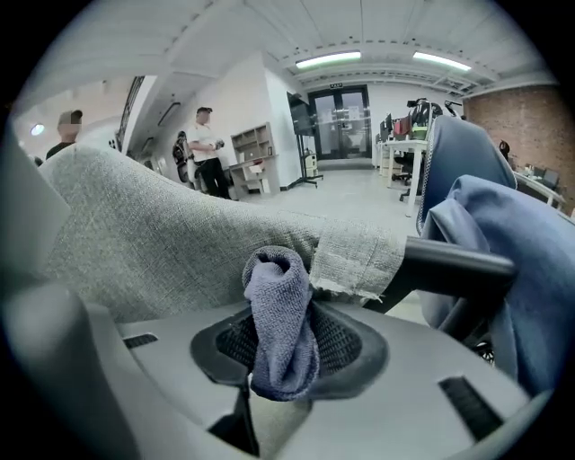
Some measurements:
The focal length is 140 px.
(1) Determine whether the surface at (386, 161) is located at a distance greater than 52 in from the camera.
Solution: yes
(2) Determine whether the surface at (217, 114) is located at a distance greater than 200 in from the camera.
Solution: no
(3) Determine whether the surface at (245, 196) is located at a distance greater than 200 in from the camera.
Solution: no
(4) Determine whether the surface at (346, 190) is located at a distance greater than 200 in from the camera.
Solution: no
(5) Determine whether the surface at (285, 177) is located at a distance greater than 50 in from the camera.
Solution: yes
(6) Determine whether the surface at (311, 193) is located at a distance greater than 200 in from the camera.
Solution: no
